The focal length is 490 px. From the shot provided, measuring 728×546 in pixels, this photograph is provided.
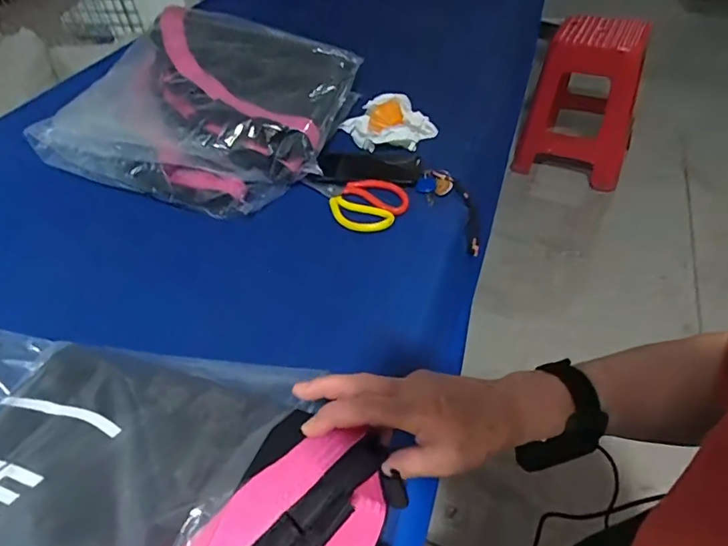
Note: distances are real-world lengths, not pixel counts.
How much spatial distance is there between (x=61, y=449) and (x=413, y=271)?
0.58 meters

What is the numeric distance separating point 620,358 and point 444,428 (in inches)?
6.82

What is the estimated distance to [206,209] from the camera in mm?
726

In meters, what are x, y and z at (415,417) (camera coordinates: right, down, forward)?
(0.038, 0.107, 0.363)

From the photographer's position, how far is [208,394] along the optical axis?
0.43 m

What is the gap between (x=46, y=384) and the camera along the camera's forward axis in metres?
0.47

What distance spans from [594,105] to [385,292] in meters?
1.57

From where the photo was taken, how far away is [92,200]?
87.9 cm

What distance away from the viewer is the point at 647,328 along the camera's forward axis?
1667 mm

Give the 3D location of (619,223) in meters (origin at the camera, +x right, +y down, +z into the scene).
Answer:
(0.884, -0.172, 1.701)

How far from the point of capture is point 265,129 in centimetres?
71.0

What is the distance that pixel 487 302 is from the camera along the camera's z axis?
1.44 m

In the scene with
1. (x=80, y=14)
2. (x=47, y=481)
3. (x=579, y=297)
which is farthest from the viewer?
(x=80, y=14)

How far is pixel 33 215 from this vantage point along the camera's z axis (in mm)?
883

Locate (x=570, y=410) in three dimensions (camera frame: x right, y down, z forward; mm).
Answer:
(163, 108, 386)

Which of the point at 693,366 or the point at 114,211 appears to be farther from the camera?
the point at 114,211

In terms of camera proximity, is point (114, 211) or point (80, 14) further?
point (80, 14)

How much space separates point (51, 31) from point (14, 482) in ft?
7.35

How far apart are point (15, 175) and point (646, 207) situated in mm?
1796

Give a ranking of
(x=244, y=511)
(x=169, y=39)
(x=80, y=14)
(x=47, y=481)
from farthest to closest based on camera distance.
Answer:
(x=80, y=14) → (x=169, y=39) → (x=47, y=481) → (x=244, y=511)

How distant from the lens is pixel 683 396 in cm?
40.8

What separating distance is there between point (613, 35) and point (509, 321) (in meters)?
1.28

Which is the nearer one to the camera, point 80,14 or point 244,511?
point 244,511
